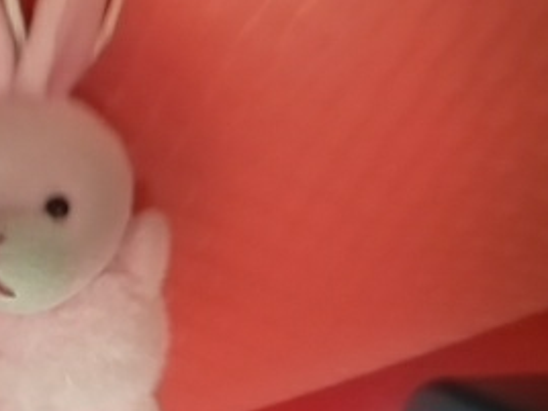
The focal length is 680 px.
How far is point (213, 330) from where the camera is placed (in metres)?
0.163

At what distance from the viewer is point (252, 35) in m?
0.139

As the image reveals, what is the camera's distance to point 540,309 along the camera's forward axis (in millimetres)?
192

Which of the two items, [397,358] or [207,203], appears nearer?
[207,203]

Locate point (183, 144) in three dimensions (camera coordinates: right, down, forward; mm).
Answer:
(-19, -13, 143)

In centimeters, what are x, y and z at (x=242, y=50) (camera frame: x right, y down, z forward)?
(-0.6, -3.2, 13.9)

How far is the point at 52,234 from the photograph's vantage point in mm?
108

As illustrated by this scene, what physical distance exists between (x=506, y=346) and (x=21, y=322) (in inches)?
4.96

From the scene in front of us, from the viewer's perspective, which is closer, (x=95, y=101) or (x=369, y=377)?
(x=95, y=101)

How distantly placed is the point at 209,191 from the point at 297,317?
42 millimetres

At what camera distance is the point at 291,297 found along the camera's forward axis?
16.7 centimetres

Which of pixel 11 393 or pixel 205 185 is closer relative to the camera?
pixel 11 393

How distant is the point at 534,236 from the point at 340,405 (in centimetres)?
6.5

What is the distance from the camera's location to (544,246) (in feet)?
0.602

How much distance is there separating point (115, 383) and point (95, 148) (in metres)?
0.044

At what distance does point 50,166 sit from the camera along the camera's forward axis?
0.357ft

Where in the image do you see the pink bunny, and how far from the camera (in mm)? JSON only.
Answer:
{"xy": [43, 285], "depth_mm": 108}

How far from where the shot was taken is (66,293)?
4.44 inches
